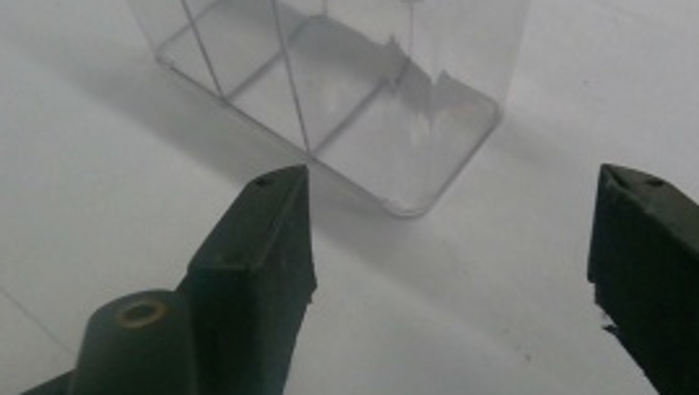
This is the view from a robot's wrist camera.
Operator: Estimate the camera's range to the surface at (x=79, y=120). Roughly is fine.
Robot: 21 centimeters
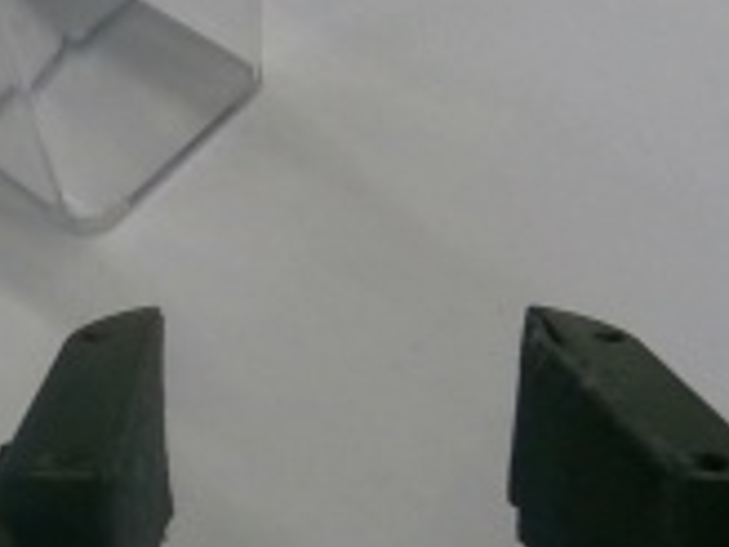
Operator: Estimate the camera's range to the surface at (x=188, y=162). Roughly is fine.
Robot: 21 centimeters
